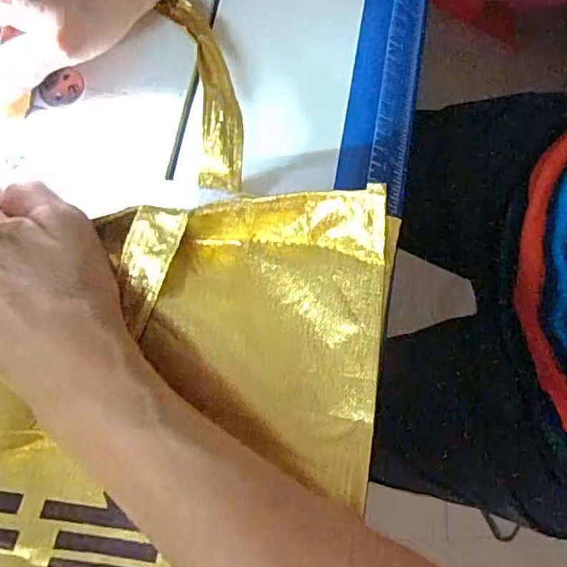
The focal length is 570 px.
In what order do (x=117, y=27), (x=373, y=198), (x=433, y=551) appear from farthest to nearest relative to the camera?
1. (x=433, y=551)
2. (x=117, y=27)
3. (x=373, y=198)

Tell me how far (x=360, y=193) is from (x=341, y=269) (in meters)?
0.04

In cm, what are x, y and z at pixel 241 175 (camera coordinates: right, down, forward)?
(-2.2, -5.9, 30.7)

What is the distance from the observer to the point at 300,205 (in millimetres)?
274

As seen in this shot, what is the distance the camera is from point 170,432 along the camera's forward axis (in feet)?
0.79

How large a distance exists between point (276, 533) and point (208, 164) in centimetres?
18.4

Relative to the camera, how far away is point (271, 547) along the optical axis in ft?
0.73

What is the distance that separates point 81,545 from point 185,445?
7.8 cm

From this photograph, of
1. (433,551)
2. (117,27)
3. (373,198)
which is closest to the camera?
(373,198)

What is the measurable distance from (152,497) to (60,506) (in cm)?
6.2

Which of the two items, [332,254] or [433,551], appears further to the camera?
[433,551]

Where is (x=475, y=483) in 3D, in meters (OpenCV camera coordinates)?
(0.153, 0.154, 0.463)

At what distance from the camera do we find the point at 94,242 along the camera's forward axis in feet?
0.88

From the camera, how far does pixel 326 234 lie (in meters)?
0.28

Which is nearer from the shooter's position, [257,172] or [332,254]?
[332,254]

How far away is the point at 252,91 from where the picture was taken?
12.69 inches

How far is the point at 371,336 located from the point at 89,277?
12.9 cm

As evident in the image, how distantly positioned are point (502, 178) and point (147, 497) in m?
0.39

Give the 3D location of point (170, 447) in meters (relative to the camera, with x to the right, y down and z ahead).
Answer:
(-0.042, 0.061, 0.239)

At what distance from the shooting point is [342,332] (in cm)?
27.7

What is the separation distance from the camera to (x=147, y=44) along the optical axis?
0.33 meters

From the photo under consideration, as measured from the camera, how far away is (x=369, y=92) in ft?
1.20

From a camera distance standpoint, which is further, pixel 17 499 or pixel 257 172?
pixel 257 172
